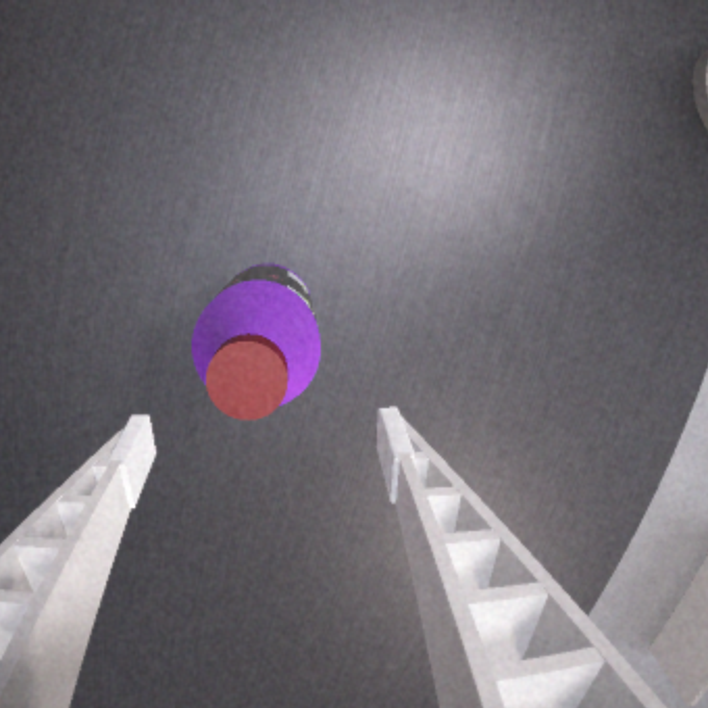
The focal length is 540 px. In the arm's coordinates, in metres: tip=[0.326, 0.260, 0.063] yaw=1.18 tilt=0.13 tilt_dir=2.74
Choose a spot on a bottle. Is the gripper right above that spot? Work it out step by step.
Bottle: pixel (253, 359)
Going straight down, the gripper lands at: (270, 376)
Gap right in the picture ≈ -0.006 m
Gap up in the picture ≈ 0.007 m
Picture right, in the arm's axes = (cos(yaw), sin(yaw)) = (cos(1.18), sin(1.18)) = (0.381, 0.925)
Picture up, in the arm's axes = (-sin(yaw), cos(yaw)) = (-0.925, 0.381)
Move = gap right · picture right + gap up · picture up = -0.006 · (0.381, 0.925) + 0.007 · (-0.925, 0.381) = (-0.009, -0.003) m
Goal = tip + move = (0.326, 0.260) + (-0.009, -0.003) = (0.317, 0.257) m
Distance to move = √((-0.009)² + (-0.003)²) = 0.009 m
Lined up (within 0.02 m)? 0.009 < 0.02, so yes
